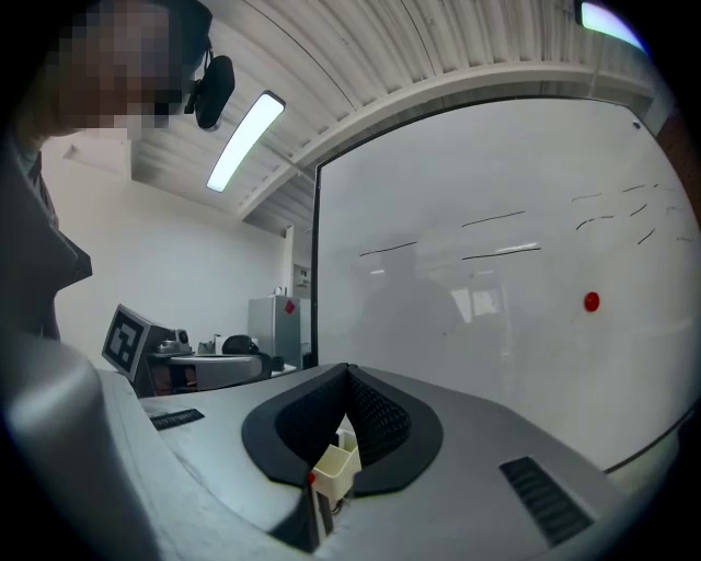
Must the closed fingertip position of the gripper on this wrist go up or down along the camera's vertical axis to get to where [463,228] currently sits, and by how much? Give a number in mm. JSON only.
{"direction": "up", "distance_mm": 150}

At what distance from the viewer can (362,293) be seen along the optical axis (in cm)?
36.9

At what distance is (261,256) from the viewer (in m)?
2.933

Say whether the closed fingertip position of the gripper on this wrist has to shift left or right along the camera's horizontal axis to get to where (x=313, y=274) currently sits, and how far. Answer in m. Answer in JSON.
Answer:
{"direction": "left", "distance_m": 0.093}

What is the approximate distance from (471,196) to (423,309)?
0.823ft

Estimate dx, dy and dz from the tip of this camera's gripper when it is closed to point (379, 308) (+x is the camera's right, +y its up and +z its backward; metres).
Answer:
(0.070, -0.009, -0.234)

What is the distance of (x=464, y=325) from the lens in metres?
0.249

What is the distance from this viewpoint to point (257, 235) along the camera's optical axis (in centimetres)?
293.6

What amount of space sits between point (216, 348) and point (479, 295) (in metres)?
2.644

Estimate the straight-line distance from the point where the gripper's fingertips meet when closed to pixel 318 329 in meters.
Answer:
0.327

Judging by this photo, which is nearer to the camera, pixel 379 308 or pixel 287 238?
pixel 379 308

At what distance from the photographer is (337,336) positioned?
381mm

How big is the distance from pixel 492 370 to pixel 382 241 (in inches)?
13.07

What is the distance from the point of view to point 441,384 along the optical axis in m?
0.248

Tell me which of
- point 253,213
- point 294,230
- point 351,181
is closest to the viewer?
point 351,181

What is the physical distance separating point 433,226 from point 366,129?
1989 millimetres

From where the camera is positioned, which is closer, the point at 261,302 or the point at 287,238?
the point at 261,302

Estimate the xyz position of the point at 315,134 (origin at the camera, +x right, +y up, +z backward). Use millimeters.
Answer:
(-390, 1678, -1540)

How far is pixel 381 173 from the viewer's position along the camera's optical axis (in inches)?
15.69

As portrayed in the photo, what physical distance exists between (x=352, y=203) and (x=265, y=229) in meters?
3.276

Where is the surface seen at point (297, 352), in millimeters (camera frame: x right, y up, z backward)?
(-854, -1203, -2514)

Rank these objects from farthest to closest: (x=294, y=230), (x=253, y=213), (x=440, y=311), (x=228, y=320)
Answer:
1. (x=294, y=230)
2. (x=253, y=213)
3. (x=228, y=320)
4. (x=440, y=311)

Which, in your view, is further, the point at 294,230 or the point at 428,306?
the point at 294,230

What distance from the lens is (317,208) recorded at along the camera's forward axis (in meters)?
0.507

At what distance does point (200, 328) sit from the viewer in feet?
6.378

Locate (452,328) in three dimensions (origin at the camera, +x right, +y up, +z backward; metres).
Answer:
(0.183, -0.087, -0.259)

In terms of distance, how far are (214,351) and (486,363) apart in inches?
108.22
